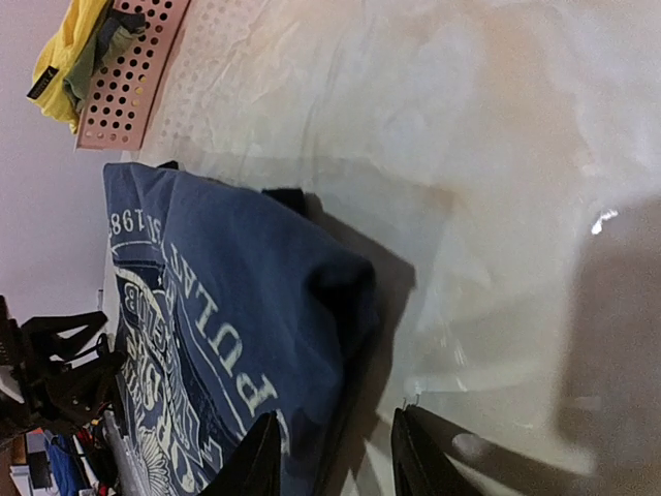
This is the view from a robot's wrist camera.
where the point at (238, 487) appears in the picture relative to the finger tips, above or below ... Below.
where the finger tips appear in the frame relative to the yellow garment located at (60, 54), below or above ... Below.
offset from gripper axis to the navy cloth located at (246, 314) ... 30 millimetres left; 19 millimetres up.
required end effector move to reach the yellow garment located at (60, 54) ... 273 millimetres left; 161 millimetres up; 240 millimetres forward.
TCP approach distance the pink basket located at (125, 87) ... 309 millimetres.
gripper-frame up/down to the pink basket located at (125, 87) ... 115 millimetres up.
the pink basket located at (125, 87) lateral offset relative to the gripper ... 234 millimetres left.
